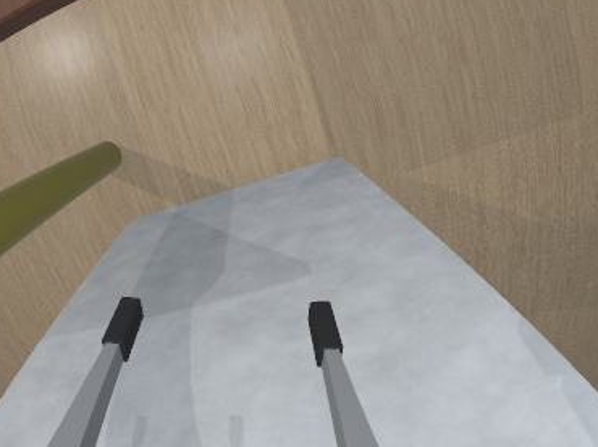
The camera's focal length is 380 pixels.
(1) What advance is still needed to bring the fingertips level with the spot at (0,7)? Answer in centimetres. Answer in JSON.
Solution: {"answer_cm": 6.4}
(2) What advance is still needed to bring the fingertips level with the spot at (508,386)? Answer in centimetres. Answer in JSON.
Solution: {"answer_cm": 3.1}
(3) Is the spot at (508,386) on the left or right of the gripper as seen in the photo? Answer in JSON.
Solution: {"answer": "right"}
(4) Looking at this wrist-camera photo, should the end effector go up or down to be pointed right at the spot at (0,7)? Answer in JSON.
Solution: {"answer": "up"}
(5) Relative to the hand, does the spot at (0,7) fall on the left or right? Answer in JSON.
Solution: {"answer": "left"}
